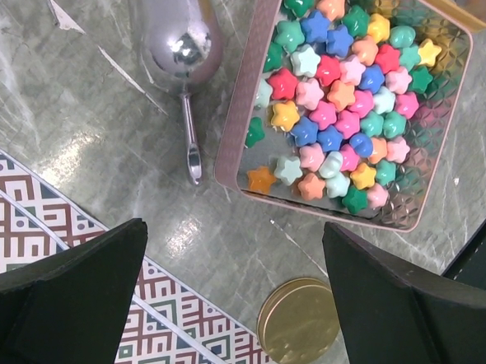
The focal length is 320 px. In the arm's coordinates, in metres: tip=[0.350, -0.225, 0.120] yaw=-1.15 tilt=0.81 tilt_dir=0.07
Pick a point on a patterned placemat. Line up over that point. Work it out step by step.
Patterned placemat: at (204, 335)
Where the gripper would land: (193, 194)
Gap right in the picture ≈ 0.010 m
Gap up in the picture ≈ -0.123 m
Picture right, in the arm's axes = (cos(yaw), sin(yaw)) = (cos(-1.15), sin(-1.15)) = (0.408, -0.913)
Picture up, in the arm's axes = (-sin(yaw), cos(yaw)) = (0.913, 0.408)
Move = gap right * picture right + gap up * picture up = 0.010 * (0.408, -0.913) + (-0.123) * (0.913, 0.408) = (-0.108, -0.059) m
Goal = tip + move = (0.350, -0.225) + (-0.108, -0.059) = (0.242, -0.284) m
Length of the move = sqrt((-0.108)^2 + (-0.059)^2) = 0.123 m
Lined up to begin with (within 0.02 m)? 0.123 >= 0.02, so no
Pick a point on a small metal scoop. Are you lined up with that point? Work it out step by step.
Small metal scoop: at (177, 37)
Where the gripper would land: (193, 194)
Gap right in the picture ≈ -0.015 m
Gap up in the picture ≈ 0.104 m
Picture right, in the arm's axes = (cos(yaw), sin(yaw)) = (cos(-1.15), sin(-1.15)) = (0.408, -0.913)
Picture up, in the arm's axes = (-sin(yaw), cos(yaw)) = (0.913, 0.408)
Move = gap right * picture right + gap up * picture up = -0.015 * (0.408, -0.913) + 0.104 * (0.913, 0.408) = (0.089, 0.056) m
Goal = tip + move = (0.350, -0.225) + (0.089, 0.056) = (0.439, -0.169) m
Length of the move = sqrt(0.089^2 + 0.056^2) = 0.105 m
Lined up (within 0.02 m)? 0.105 >= 0.02, so no
